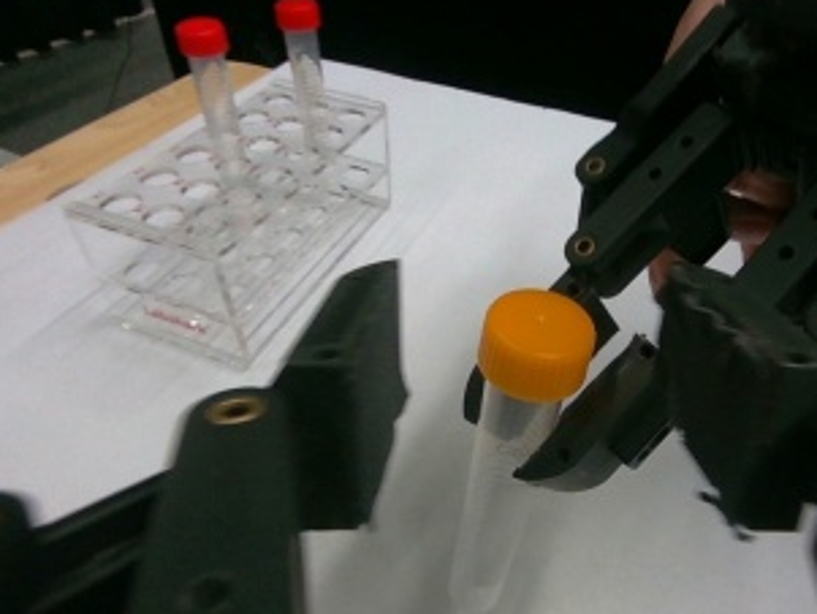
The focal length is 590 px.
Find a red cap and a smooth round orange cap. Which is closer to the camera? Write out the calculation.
Red cap: at (199, 31), depth ≈ 27.2 cm
Smooth round orange cap: at (536, 351), depth ≈ 10.3 cm
Comparison: 10.3 < 27.2
Answer: smooth round orange cap
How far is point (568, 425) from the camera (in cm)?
12.3
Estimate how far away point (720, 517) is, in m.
0.242
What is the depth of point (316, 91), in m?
0.333
